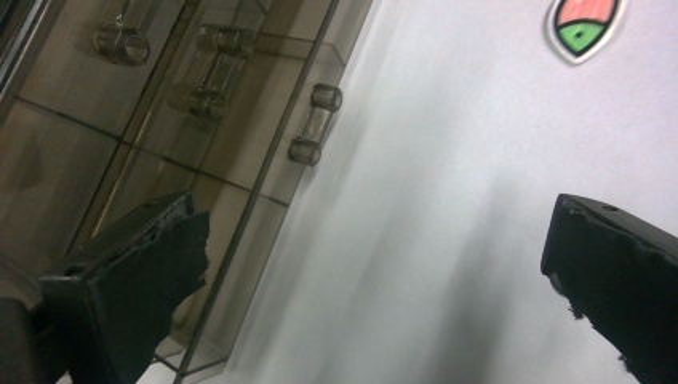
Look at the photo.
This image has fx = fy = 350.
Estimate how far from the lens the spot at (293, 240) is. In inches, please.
6.2 in

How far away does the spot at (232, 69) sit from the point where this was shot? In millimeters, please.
126 mm

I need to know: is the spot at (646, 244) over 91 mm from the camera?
nope

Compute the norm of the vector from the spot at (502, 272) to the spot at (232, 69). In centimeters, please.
12.5 cm

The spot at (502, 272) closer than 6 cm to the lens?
nope

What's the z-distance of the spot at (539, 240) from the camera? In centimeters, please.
12.9 cm

